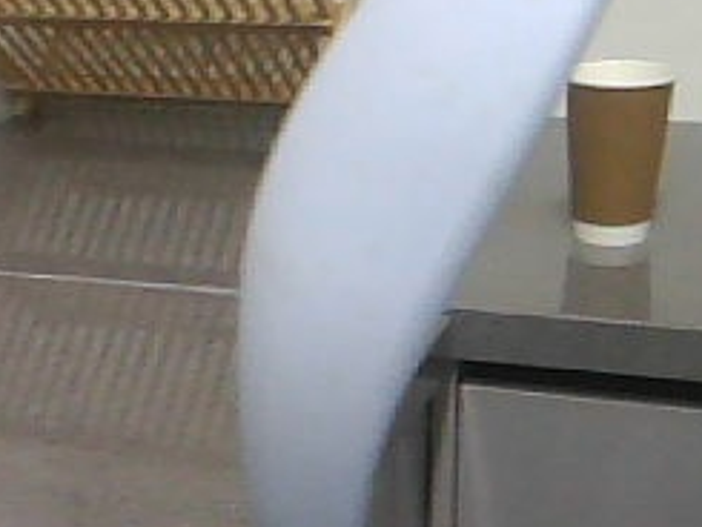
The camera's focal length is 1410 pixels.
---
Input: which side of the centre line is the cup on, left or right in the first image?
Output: right
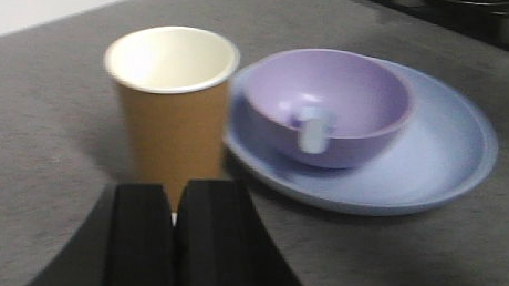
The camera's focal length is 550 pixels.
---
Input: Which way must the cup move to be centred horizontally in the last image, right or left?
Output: right
